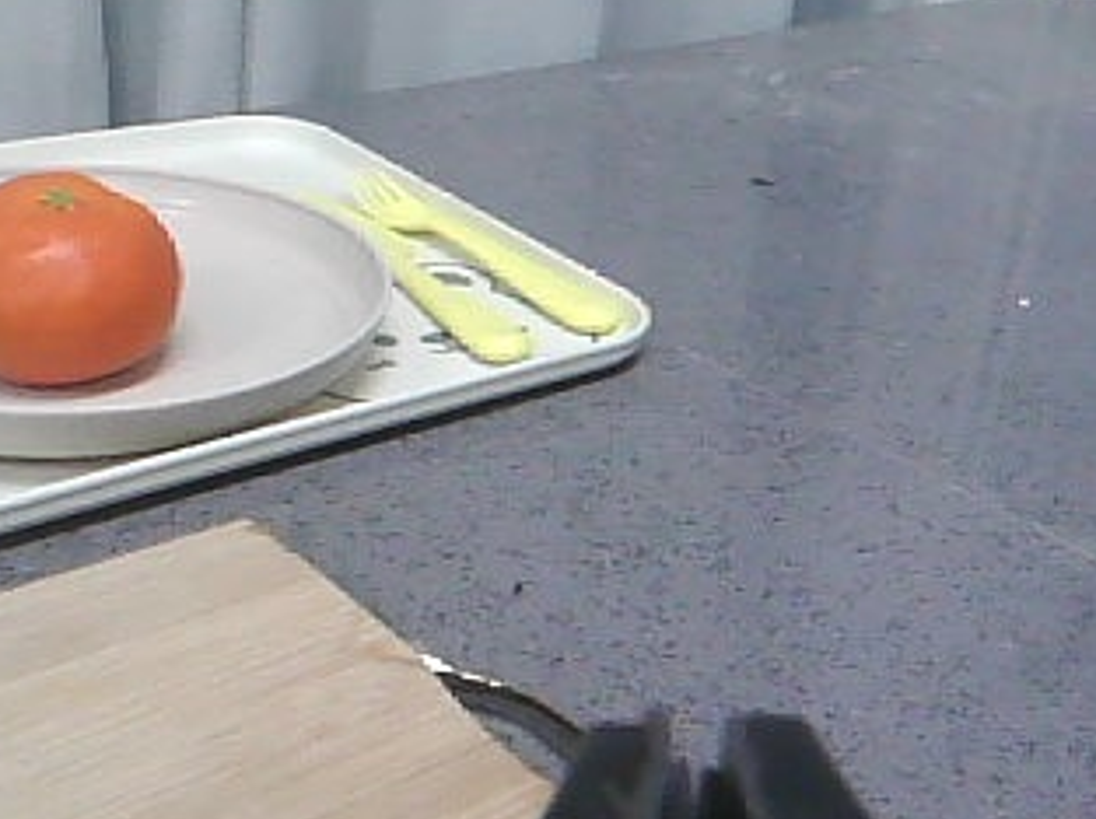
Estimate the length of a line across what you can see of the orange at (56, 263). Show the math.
Real size ≈ 6.5 cm
Edge pixels: (56, 173), (56, 383)
Apparent size = 383 − 173 = 210 px
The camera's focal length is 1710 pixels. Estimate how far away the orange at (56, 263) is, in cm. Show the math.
Distance = focal length × real size ÷ apparent size = 1710 × 6.5 ÷ 210 = 52.9 cm
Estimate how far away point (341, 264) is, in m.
0.611
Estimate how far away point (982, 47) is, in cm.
109.5
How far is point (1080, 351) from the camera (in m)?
0.667
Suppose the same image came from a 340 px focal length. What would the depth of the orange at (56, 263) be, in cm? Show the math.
Distance = focal length × real size ÷ apparent size = 340 × 6.5 ÷ 210 = 10.5 cm
